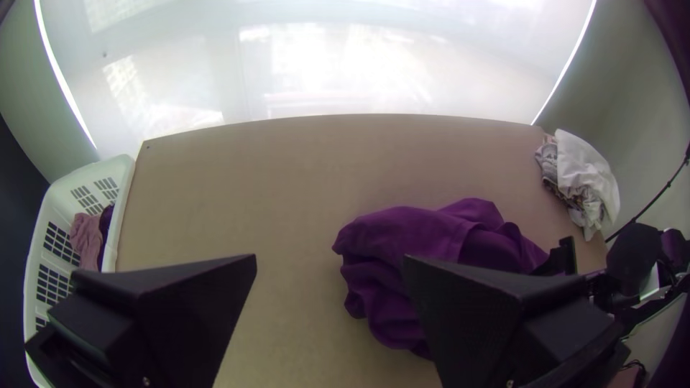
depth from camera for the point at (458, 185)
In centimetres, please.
43 centimetres
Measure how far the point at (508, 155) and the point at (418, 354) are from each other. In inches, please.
20 inches
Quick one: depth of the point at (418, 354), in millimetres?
259 millimetres
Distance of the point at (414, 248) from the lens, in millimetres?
252 millimetres
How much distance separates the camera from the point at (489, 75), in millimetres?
677 millimetres
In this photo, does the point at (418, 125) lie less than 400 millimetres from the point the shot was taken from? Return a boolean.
false
